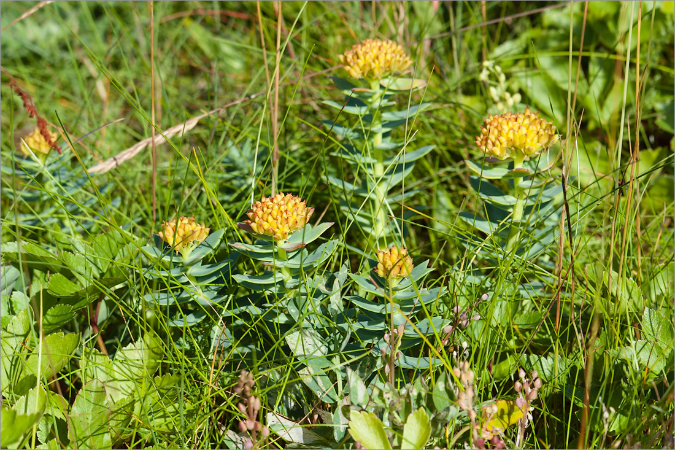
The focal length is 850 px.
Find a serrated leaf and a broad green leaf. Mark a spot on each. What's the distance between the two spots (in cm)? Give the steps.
Serrated leaf: at (47, 360), depth ≈ 43.1 cm
Broad green leaf: at (134, 366), depth ≈ 44.0 cm
Offset in the image plane ≈ 4.2 cm
Depth offset = 44.0 − 43.1 = 0.9 cm
Straight-line distance = √(offset in the image plane² + depth offset²) = √(4.2² + 0.9²) = 4.3 cm
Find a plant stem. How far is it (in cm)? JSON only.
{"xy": [377, 170], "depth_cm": 51.1}
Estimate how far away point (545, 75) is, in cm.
65.4
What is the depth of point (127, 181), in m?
0.620
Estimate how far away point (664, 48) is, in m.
0.657
